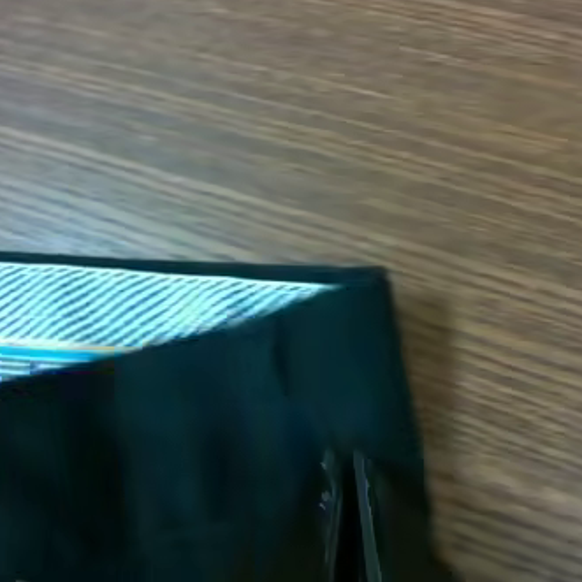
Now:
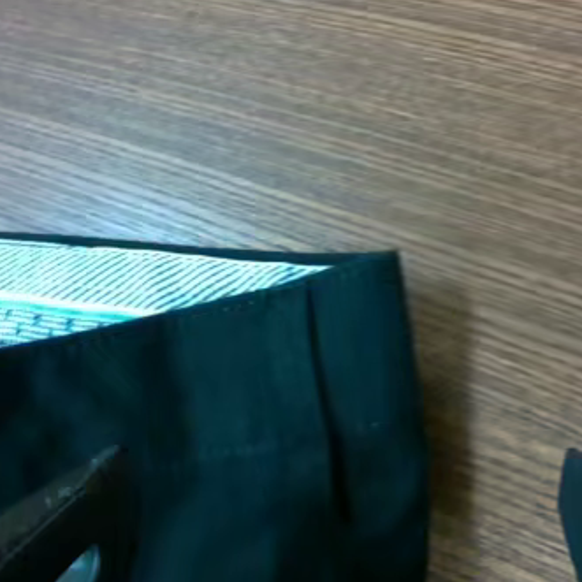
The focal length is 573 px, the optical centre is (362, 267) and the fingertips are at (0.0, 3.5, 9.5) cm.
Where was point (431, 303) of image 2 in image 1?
[413, 320]
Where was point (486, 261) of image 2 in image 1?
[475, 266]
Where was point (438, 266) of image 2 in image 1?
[418, 274]
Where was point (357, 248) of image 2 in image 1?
[319, 256]
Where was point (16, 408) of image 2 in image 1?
out of view
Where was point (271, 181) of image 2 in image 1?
[207, 176]
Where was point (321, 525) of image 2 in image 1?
out of view
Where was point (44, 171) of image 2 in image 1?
out of view
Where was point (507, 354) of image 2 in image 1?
[506, 379]
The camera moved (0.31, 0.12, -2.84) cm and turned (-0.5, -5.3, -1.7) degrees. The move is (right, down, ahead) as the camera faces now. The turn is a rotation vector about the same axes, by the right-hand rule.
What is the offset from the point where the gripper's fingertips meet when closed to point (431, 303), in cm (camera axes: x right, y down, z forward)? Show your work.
Same point in image 1: (413, 320)
Lens distortion: small
Without the rotation = (413, 320) rotated by (0.5, 5.3, 1.7) degrees = (465, 318)
Parallax in x = 465 - 431 = 34 px
Pixels from centre = 465 - 362 = 103 px
Depth = (focal length * move right - pixels from centre * move ahead) / parallax = (573 * 0.31 - 103 * (-2.84)) / 34 = (177.63 - (-292.52)) / 34 = 470.15 / 34 = 13.8 cm
Right of the camera = (x - centre x) * depth / focal length = (431 - 362) * 13.8 / 573 = 1.7 cm
Down from the camera = (y - centre y) * depth / focal length = (303 - 267) * 13.8 / 573 = 0.9 cm
Offset = (right, down, depth) - fingertips = (1.7, 0.9, 13.8) - (0.0, 3.5, 9.5) = (1.7, -2.6, 4.3) cm
Is that point where the fingertips would close? no
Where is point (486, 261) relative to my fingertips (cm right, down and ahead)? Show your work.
Same point in image 1: (475, 266)
Lens distortion: small
Without the rotation = (475, 266) rotated by (0.5, 5.3, 1.7) degrees = (531, 265)
Parallax in x = 531 - 486 = 45 px
Pixels from centre = 531 - 362 = 169 px
Depth = (focal length * move right - pixels from centre * move ahead) / parallax = (573 * 0.31 - 169 * (-2.84)) / 45 = (177.63 - (-479.96)) / 45 = 657.59 / 45 = 14.6 cm
Right of the camera = (x - centre x) * depth / focal length = (486 - 362) * 14.6 / 573 = 3.2 cm
Down from the camera = (y - centre y) * depth / focal length = (261 - 267) * 14.6 / 573 = -0.2 cm
Offset = (right, down, depth) - fingertips = (3.2, -0.2, 14.6) - (0.0, 3.5, 9.5) = (3.2, -3.7, 5.1) cm
Is that point where the fingertips would close? no
